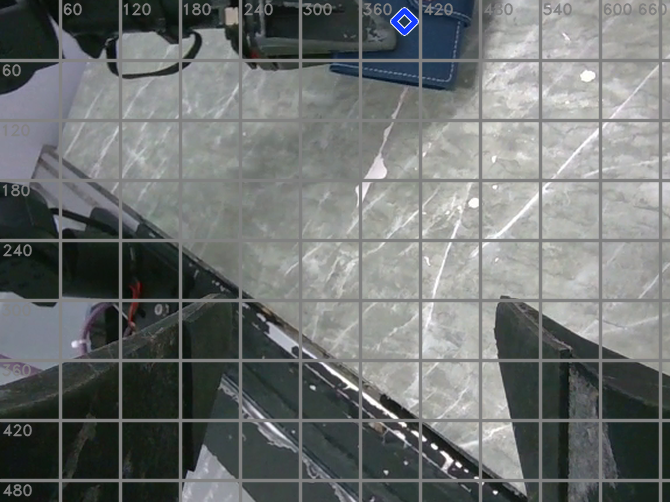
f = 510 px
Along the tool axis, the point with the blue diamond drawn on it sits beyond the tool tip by 8.8 inches.
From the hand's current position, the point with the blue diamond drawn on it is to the right.
